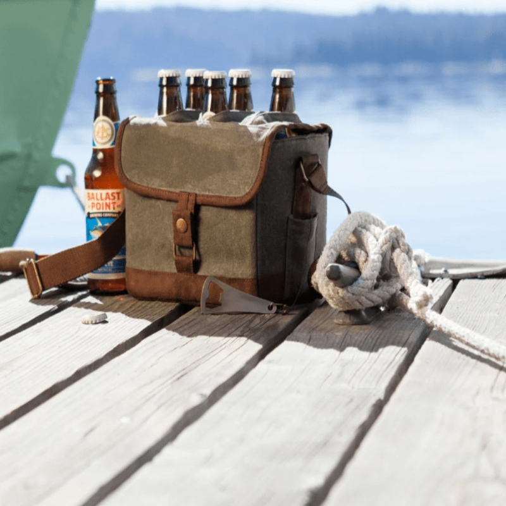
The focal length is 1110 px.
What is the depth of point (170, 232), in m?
1.121
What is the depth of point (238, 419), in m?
0.853
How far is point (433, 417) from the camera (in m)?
0.849
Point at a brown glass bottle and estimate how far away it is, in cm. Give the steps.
Position in the image: (105, 187)
Edges: (103, 79), (107, 291)
Size in pixels = sqrt((107 - 103)^2 + (291 - 79)^2) = 212 px
Real size ≈ 22.8 cm
Depth = focal length * real size / size in pixels = 1110 * 22.8 / 212 = 119.4 cm
